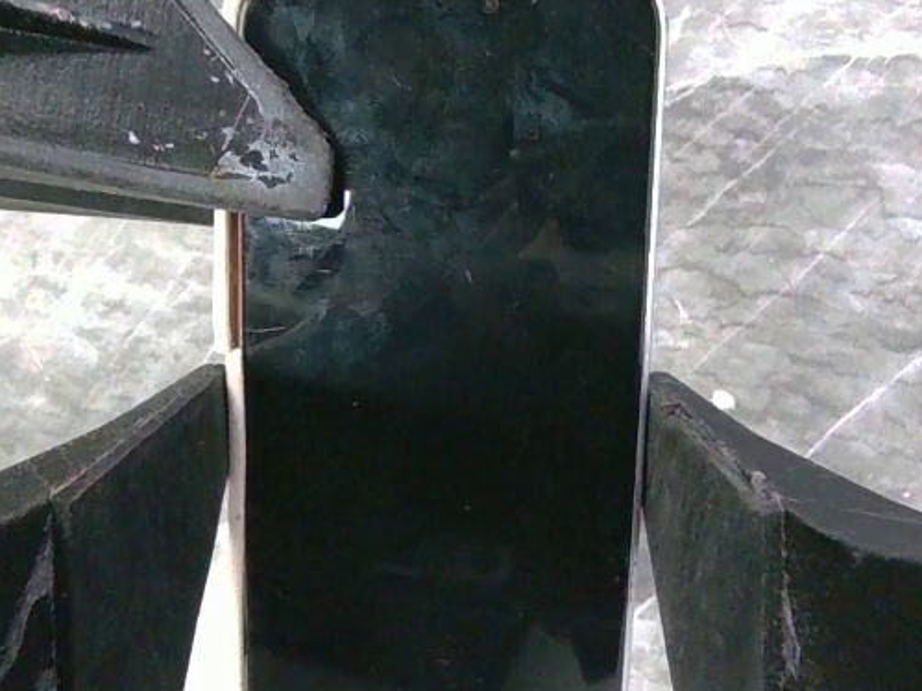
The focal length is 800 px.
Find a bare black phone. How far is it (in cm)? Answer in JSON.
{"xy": [436, 311], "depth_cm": 12.9}
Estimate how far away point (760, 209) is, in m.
0.248
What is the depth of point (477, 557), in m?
0.137
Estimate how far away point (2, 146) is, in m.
0.111
